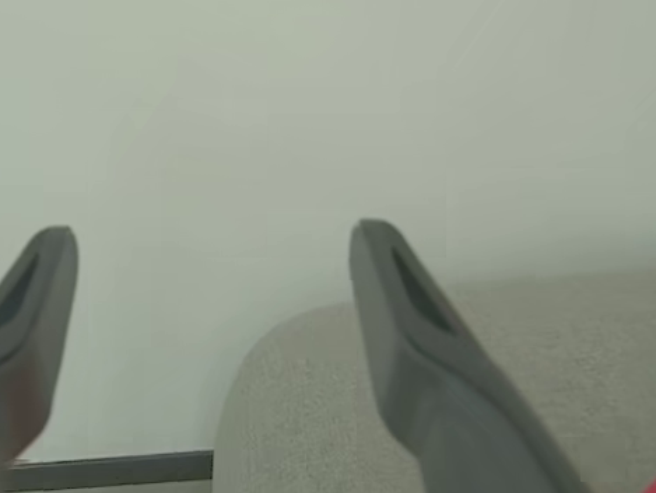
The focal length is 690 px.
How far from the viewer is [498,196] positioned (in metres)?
0.54

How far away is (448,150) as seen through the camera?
0.51 meters

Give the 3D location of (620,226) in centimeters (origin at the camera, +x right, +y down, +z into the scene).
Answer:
(20.8, -1.6, 55.5)

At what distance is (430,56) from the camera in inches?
18.37

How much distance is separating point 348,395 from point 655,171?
0.930 feet

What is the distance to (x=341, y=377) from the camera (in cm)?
40.1

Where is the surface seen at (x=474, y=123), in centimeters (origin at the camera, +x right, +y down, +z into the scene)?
(9.8, -8.4, 49.9)

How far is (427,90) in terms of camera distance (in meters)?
0.48

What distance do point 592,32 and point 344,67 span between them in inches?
5.91

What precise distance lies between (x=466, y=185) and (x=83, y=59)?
28.6cm

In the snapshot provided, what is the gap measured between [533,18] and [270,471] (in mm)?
314

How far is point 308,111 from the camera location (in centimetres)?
48.2

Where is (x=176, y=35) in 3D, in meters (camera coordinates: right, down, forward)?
(-0.096, -0.137, 0.434)

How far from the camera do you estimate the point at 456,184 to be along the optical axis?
0.53 m

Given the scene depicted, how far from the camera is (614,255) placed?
0.57 m

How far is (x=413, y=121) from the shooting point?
495 millimetres
